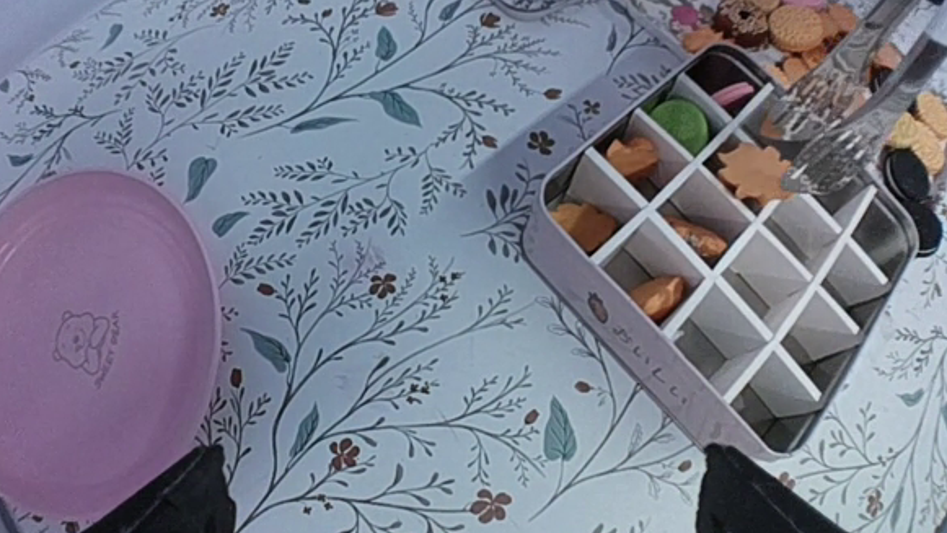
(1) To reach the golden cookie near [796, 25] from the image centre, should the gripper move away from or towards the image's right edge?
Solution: towards
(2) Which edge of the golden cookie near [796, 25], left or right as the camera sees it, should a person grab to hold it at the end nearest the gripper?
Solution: left
